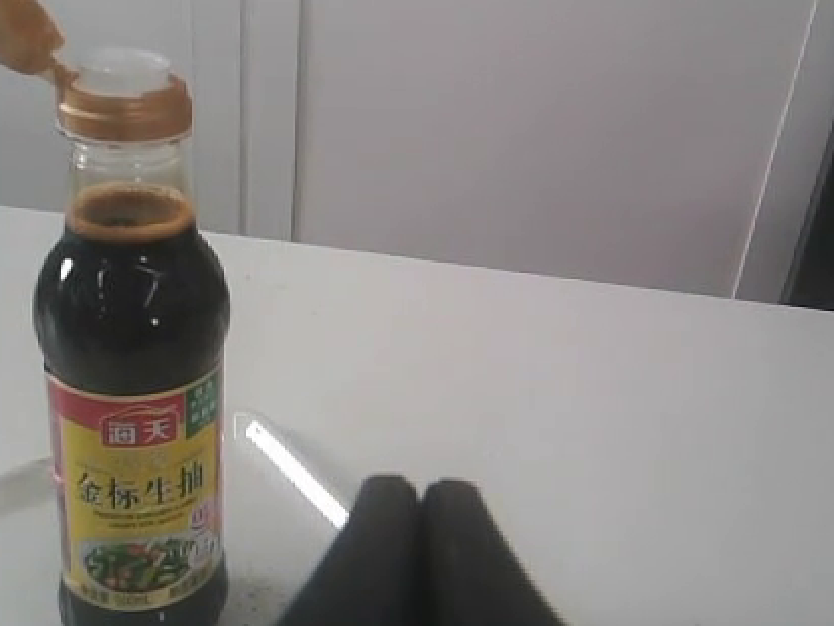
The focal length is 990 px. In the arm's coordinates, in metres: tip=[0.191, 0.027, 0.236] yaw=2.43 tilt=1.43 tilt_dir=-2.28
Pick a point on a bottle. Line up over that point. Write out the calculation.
Bottle: at (132, 291)
Going straight down, the gripper lands: below the picture
Gap right in the picture ≈ -0.090 m
Gap up in the picture ≈ 0.195 m
Picture right, in the arm's axes = (cos(yaw), sin(yaw)) = (cos(2.43), sin(2.43)) = (-0.757, 0.653)
Picture up, in the arm's axes = (-sin(yaw), cos(yaw)) = (-0.653, -0.757)
Move = gap right * picture right + gap up * picture up = -0.090 * (-0.757, 0.653) + 0.195 * (-0.653, -0.757) = (-0.059, -0.206) m
New position = tip + move = (0.191, 0.027) + (-0.059, -0.206) = (0.132, -0.179) m
Distance to move = sqrt((-0.059)^2 + (-0.206)^2) = 0.214 m
Lined up to begin with (within 0.02 m)? 0.214 >= 0.02, so no
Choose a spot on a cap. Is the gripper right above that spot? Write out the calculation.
Cap: at (124, 97)
Going straight down, the gripper lands: below the picture
Gap right in the picture ≈ -0.089 m
Gap up in the picture ≈ 0.207 m
Picture right, in the arm's axes = (cos(yaw), sin(yaw)) = (cos(2.43), sin(2.43)) = (-0.757, 0.653)
Picture up, in the arm's axes = (-sin(yaw), cos(yaw)) = (-0.653, -0.757)
Move = gap right * picture right + gap up * picture up = -0.089 * (-0.757, 0.653) + 0.207 * (-0.653, -0.757) = (-0.068, -0.215) m
New position = tip + move = (0.191, 0.027) + (-0.068, -0.215) = (0.123, -0.188) m
Distance to move = sqrt((-0.068)^2 + (-0.215)^2) = 0.225 m
Lined up (within 0.02 m)? 0.225 >= 0.02, so no
